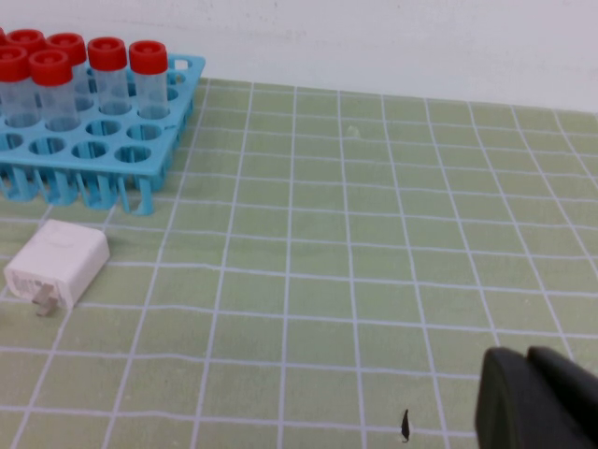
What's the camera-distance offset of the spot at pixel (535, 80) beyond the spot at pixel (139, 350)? roughly 26.0 cm
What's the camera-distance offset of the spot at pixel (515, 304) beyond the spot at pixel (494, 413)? roughly 30.9 cm
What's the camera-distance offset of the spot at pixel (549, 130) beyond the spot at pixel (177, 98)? roughly 11.1 cm
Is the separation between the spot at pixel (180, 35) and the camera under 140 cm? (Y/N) Y
